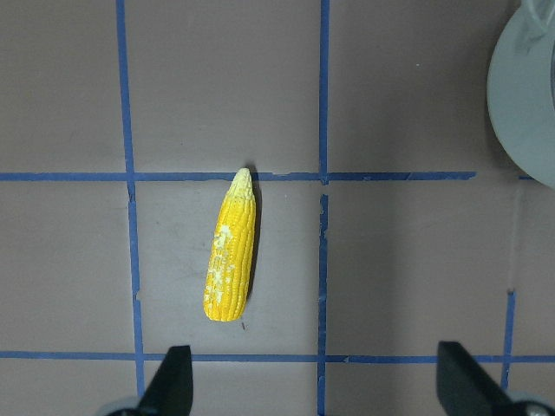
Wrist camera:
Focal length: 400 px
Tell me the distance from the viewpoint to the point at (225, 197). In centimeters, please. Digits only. 47.7
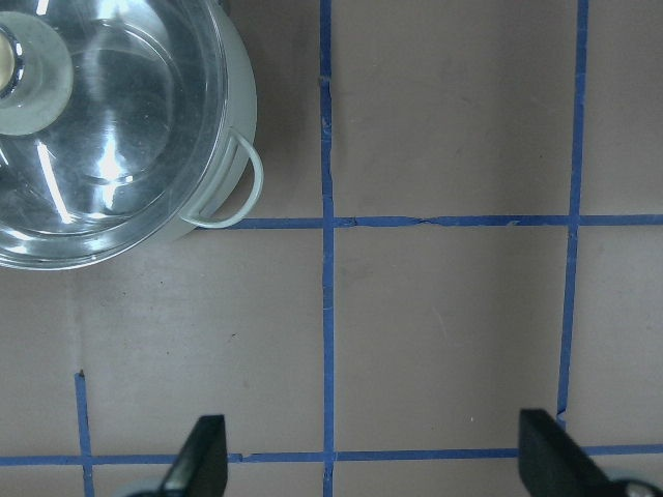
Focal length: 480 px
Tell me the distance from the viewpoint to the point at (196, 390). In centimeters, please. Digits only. 47.7
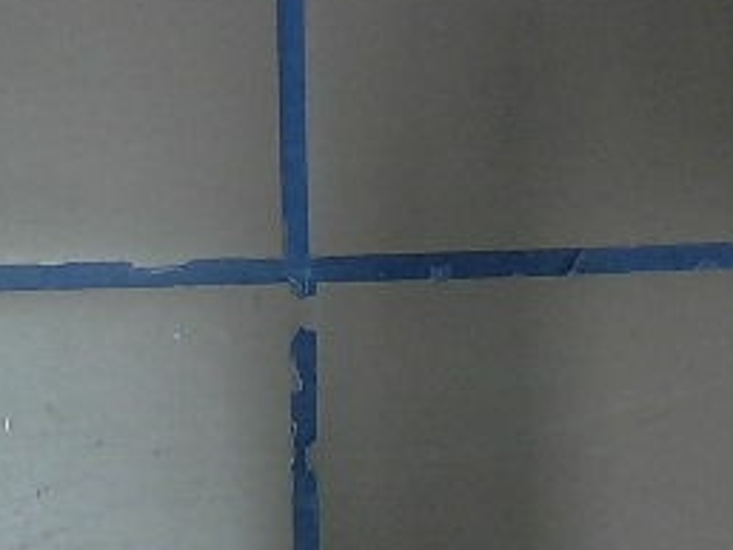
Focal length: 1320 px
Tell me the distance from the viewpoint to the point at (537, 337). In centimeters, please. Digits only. 51.0
